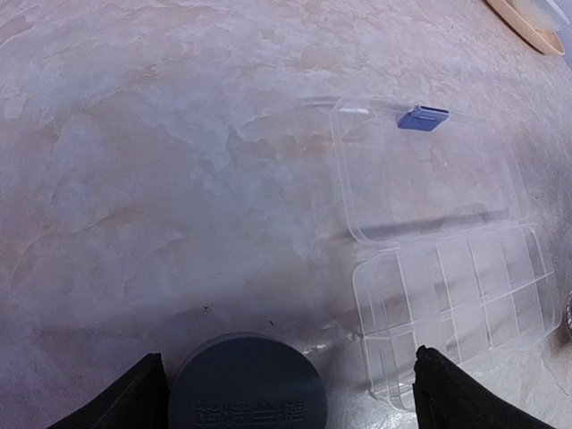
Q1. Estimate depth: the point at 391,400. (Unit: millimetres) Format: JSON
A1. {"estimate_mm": 113}

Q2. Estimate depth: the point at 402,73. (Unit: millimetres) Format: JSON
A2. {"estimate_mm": 183}

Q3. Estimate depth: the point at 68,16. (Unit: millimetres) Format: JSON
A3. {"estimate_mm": 136}

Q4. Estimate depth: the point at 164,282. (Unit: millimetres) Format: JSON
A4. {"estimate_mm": 108}

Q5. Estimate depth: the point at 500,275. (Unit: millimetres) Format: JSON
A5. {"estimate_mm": 150}

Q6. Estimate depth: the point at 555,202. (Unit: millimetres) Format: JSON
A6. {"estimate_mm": 193}

